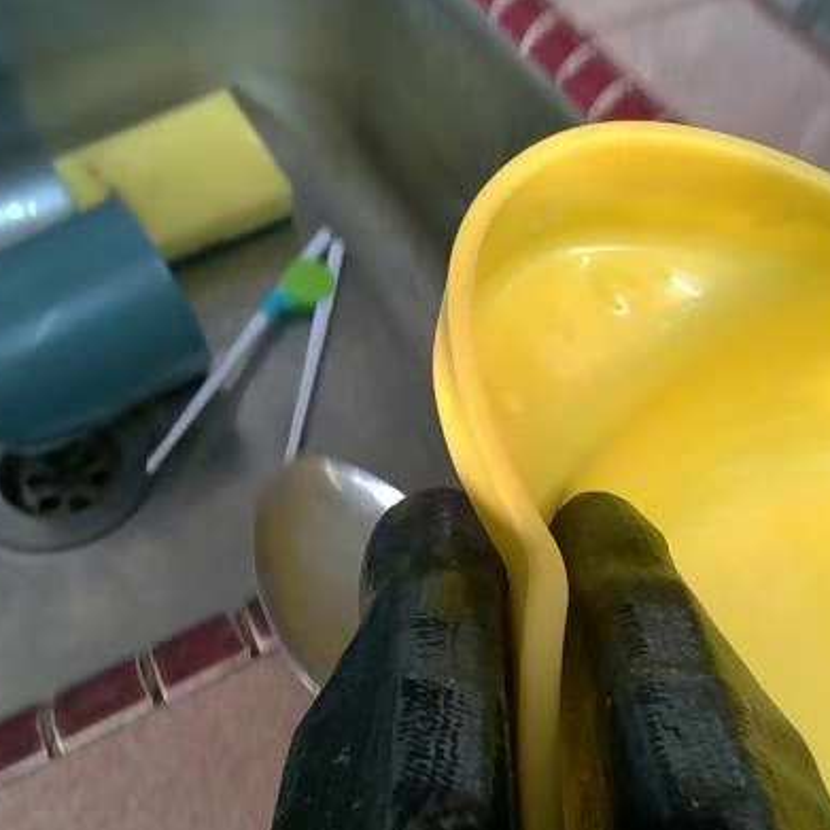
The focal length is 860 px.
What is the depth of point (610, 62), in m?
0.268
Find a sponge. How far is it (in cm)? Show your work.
Pixel: (179, 173)
Edges: (150, 122), (203, 249)
Size in the image = sqrt((203 - 150)**2 + (249 - 122)**2) = 138 px
True size ~ 6.5 cm
Distance from the camera = focal length * true size / size in the image = 860 * 6.5 / 138 = 40.5 cm
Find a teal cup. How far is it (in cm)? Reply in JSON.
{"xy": [52, 323], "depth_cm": 31.4}
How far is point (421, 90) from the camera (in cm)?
34.4
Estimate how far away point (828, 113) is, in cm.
26.0
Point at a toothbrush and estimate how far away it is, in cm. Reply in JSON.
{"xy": [304, 287], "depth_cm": 40.3}
